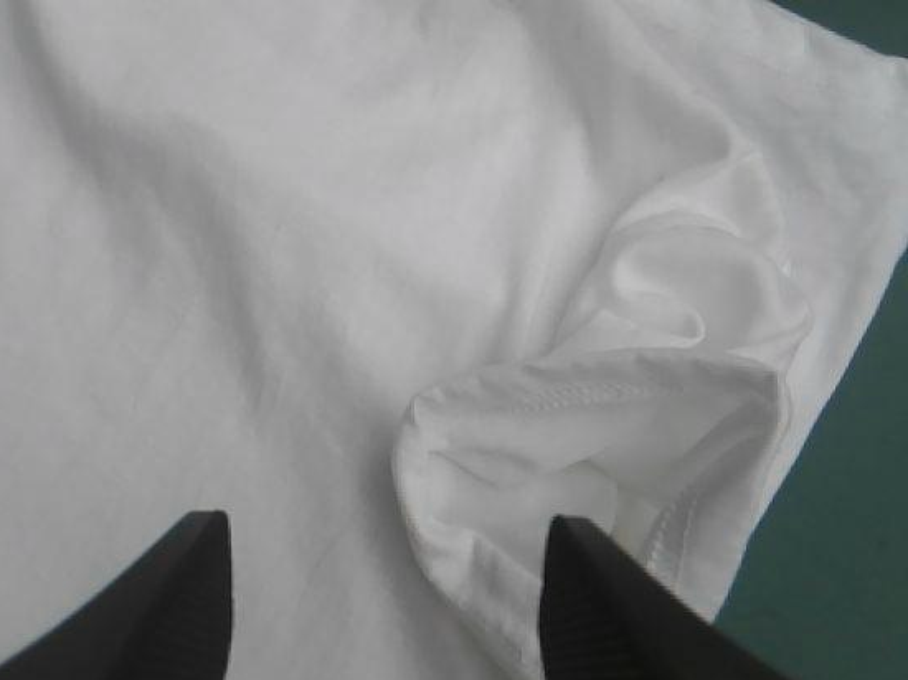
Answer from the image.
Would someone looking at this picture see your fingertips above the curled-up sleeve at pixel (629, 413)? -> No.
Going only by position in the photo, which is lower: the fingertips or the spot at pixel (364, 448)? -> In the photo, the fingertips appear lower than the spot at pixel (364, 448).
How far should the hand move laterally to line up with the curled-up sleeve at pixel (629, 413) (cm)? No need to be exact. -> The off-center distance of the curled-up sleeve at pixel (629, 413) from the gripper centerline is 7 cm to the right.
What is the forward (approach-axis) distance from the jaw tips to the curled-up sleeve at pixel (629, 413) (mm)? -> For the fingertips to be even with the curled-up sleeve at pixel (629, 413), the arm must advance 99 mm.
